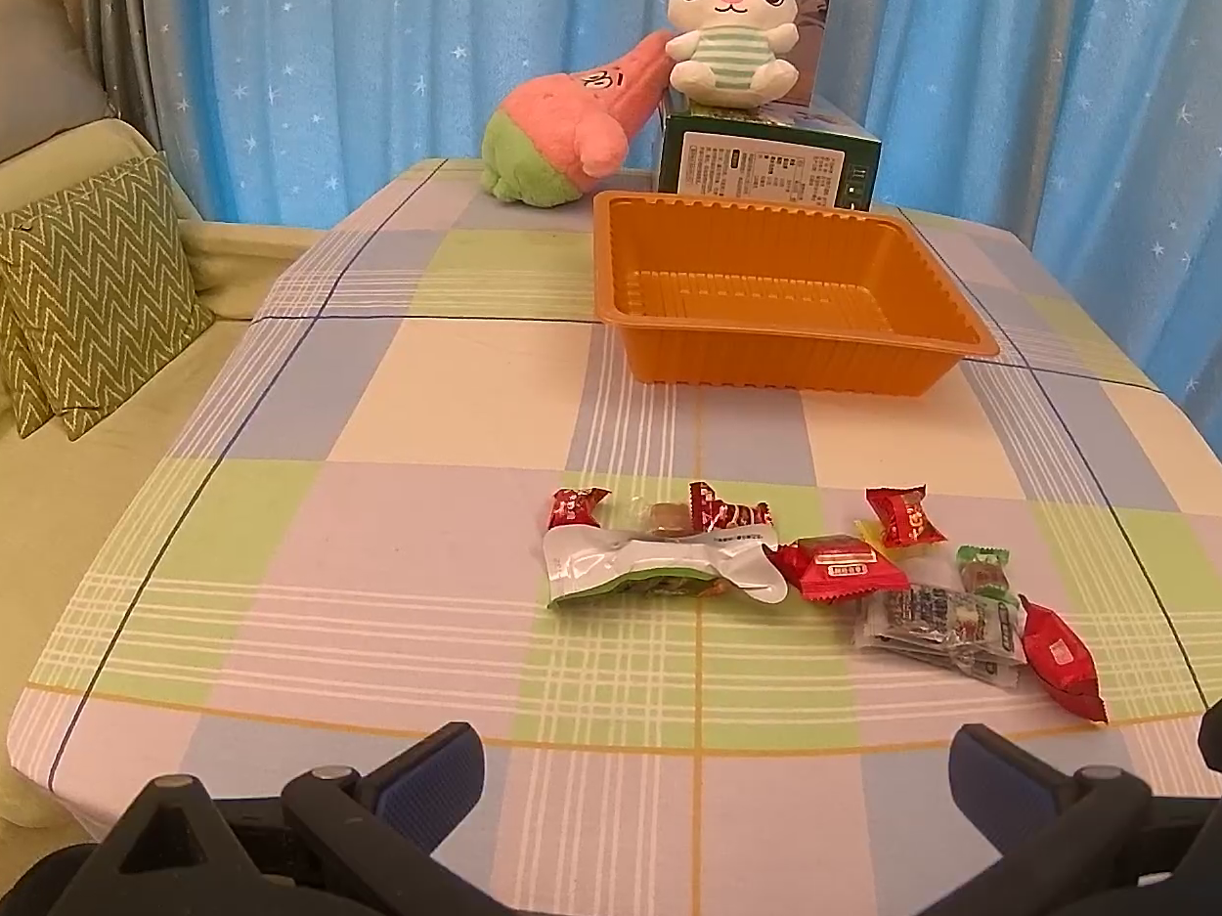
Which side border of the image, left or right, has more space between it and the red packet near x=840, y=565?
Left
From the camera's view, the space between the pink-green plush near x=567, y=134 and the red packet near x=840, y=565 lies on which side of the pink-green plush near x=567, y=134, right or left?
Right
